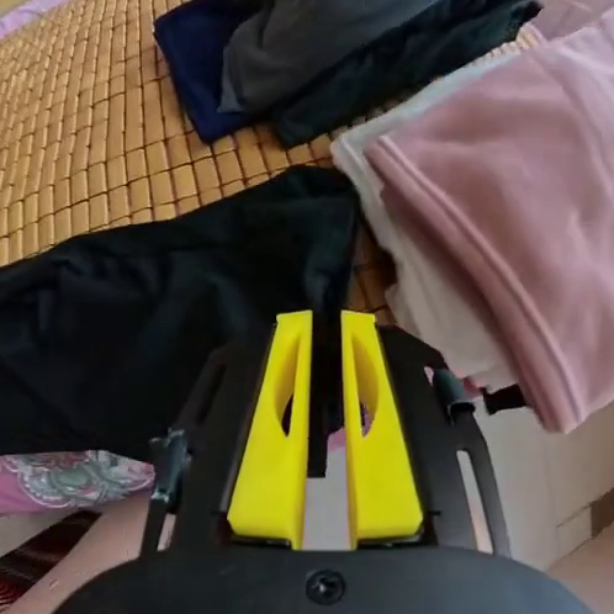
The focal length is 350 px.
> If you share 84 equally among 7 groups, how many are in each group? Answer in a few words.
Twelve in each group
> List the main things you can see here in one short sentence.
There is a tan tiled mat, a black cloth, stacks of folded dark, pink and white fabric, and a gripper with yellow fingers.
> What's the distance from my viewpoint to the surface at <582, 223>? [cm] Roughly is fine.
19
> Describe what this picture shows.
A gripper with yellow fingers is reaching toward a black piece of cloth on a woven mat made of small tan tiles. Folded fabric in pink and white sits to the right, and more dark folded fabric lies at the top. A patterned pink cloth shows under the mat at the lower left.
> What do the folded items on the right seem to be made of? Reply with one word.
Fabric
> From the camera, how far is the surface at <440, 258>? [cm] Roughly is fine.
27
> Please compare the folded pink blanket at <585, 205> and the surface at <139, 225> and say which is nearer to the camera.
folded pink blanket at <585, 205>
